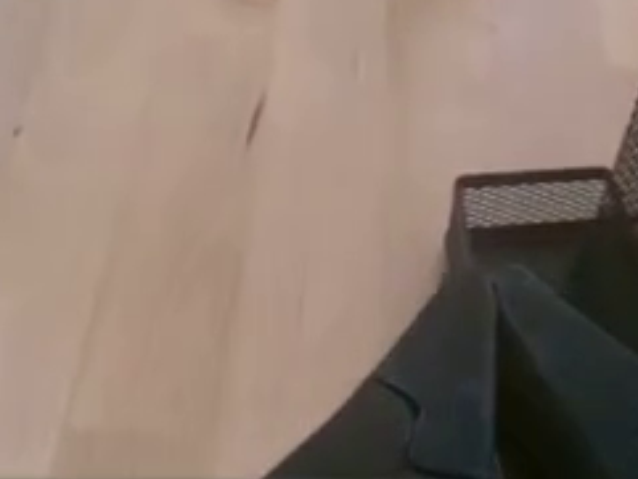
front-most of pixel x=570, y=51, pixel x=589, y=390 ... Pixel x=589, y=390.
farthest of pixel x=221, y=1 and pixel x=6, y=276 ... Pixel x=221, y=1.
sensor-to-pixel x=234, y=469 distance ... 26 cm.
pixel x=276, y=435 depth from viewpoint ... 26 cm.
